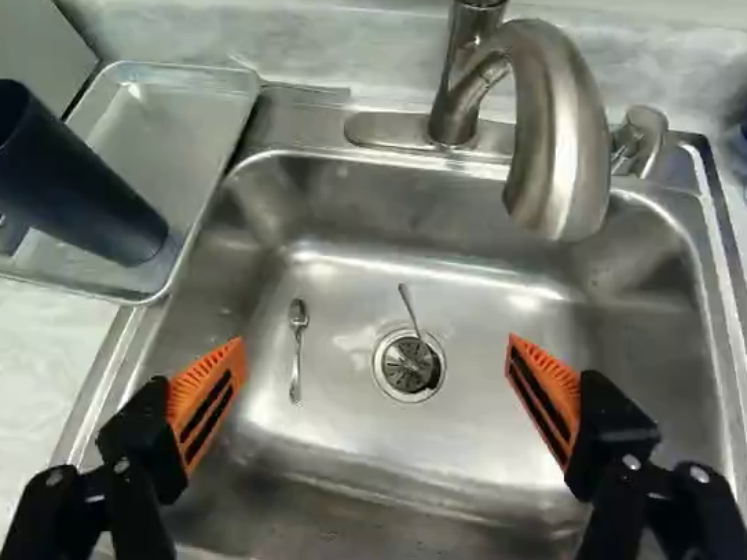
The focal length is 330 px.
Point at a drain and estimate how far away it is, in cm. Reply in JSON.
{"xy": [407, 372], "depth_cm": 51.7}
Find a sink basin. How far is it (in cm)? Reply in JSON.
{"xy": [365, 483], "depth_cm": 45.4}
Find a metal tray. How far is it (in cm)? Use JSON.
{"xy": [165, 124], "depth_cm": 44.2}
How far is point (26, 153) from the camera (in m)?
0.217
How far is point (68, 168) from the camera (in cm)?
24.7
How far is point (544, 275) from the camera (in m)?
0.517
